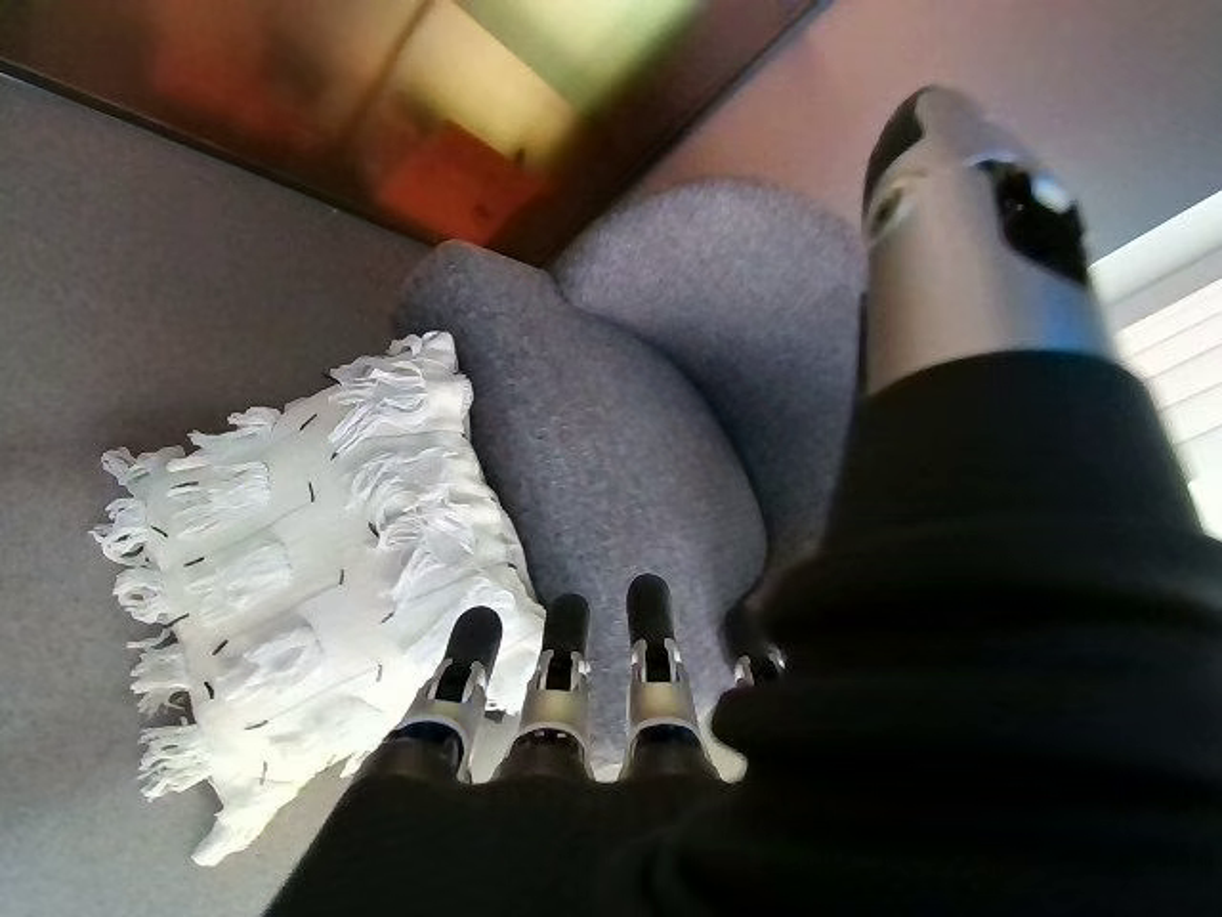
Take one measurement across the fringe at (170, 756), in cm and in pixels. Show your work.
True span ≈ 6.0 cm
Endpoints: (164, 726), (178, 792)
Span in the image = √((178 − 164)² + (792 − 726)²) = 67 px
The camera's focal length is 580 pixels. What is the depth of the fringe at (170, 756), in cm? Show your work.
Depth = focal length × true span ÷ span in the image = 580 × 6.0 ÷ 67 = 51.9 cm
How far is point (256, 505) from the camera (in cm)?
52.2
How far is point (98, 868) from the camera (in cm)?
49.2
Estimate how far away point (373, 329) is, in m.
1.032
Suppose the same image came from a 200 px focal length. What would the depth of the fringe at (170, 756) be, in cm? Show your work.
Depth = focal length × true span ÷ span in the image = 200 × 6.0 ÷ 67 = 17.9 cm
